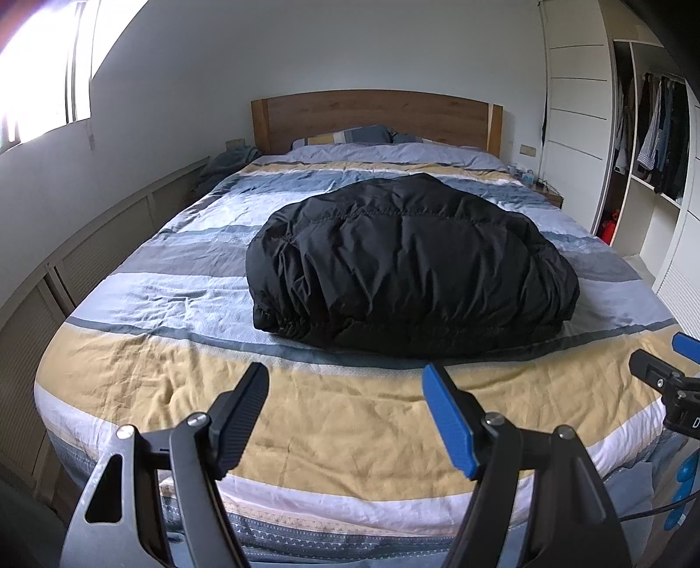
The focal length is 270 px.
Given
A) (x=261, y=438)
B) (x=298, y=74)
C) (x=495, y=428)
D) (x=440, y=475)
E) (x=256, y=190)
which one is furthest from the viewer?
(x=298, y=74)

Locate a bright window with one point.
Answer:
(40, 74)

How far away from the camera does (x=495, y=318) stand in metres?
0.309

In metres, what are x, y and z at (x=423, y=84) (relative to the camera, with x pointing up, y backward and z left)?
(1.534, -1.453, -0.556)

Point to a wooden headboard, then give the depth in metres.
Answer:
(372,116), 1.618 metres

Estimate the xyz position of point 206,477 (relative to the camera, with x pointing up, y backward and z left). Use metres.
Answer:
(-0.051, -0.055, 0.039)

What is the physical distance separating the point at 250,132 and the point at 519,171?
217.7 centimetres

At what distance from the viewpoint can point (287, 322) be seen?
34.3 cm

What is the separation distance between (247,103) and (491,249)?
2.111 metres

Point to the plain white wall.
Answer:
[306,53]

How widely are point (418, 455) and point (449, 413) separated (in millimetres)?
212

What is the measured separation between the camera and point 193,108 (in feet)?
4.613

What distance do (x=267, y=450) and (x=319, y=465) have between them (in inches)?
2.39

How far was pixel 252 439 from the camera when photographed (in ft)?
0.874

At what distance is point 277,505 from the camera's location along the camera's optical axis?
0.208m

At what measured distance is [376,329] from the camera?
32.6cm

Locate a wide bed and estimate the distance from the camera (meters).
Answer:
[131,385], 0.312 meters

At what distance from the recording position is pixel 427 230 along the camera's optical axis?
0.329m

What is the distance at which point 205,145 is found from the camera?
5.637 feet

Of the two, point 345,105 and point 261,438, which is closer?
point 261,438

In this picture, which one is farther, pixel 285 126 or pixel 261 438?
pixel 285 126
